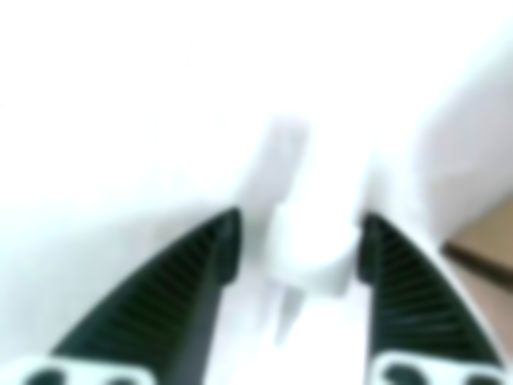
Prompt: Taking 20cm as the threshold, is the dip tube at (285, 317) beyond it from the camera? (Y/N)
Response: N

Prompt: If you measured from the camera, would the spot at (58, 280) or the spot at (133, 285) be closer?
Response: the spot at (133, 285)

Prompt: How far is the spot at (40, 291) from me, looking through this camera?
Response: approximately 14.3cm

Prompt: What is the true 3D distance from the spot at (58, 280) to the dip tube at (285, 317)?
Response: approximately 7.0cm

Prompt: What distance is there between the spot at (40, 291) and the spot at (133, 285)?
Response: approximately 5.6cm

